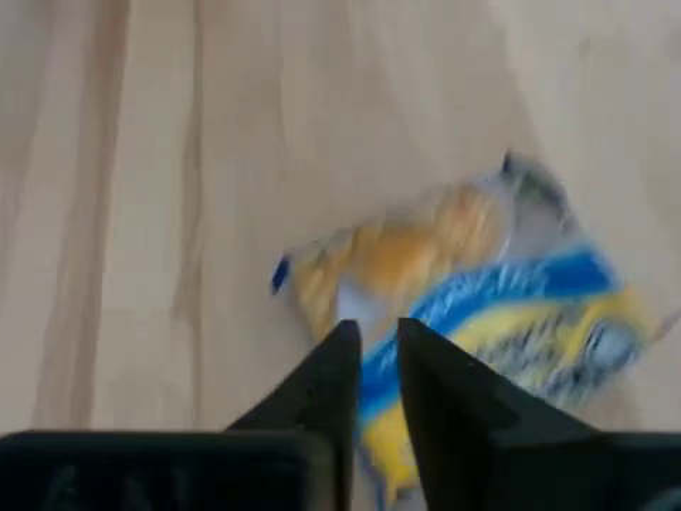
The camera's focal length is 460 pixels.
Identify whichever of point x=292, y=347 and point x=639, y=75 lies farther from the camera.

point x=639, y=75

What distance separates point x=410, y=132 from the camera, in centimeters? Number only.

25.4

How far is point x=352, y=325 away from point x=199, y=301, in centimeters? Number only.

13.2

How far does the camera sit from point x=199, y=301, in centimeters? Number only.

21.3

